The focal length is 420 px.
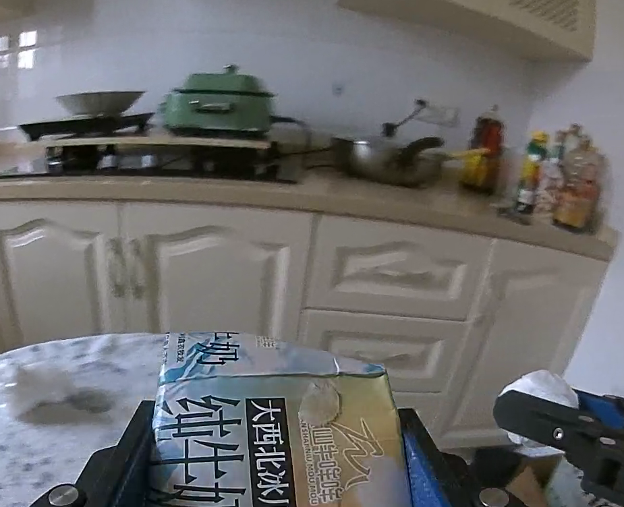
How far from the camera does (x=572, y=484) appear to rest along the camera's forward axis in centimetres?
77.9

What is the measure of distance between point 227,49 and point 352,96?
16.71 inches

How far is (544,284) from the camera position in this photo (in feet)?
3.202

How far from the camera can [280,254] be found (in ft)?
2.958

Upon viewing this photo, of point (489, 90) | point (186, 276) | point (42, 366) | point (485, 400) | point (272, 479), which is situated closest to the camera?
point (272, 479)

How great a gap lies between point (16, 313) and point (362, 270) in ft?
2.816

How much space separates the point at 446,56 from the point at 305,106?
514 millimetres

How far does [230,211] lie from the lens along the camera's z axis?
86.1 cm

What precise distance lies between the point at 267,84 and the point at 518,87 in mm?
879

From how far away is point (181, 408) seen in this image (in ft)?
0.323

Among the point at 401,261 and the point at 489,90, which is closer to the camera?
the point at 401,261

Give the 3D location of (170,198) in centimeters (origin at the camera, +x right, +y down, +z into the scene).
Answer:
(-28.3, -11.5, 83.8)

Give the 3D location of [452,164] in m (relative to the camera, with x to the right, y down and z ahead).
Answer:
(0.474, -0.304, 1.381)

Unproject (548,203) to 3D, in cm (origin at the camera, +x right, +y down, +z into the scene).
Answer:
(63.1, -14.8, 102.3)

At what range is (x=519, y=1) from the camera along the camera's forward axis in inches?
37.37

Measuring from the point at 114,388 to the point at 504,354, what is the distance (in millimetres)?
990

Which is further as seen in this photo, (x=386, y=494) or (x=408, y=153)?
(x=408, y=153)

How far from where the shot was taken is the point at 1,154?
120.7 centimetres

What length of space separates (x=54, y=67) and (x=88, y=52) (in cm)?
14.1

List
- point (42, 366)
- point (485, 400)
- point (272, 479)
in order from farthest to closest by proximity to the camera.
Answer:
1. point (485, 400)
2. point (42, 366)
3. point (272, 479)

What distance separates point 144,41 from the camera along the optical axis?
3.985ft

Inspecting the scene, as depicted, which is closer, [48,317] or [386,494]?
[386,494]

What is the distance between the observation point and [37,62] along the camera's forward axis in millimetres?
1187
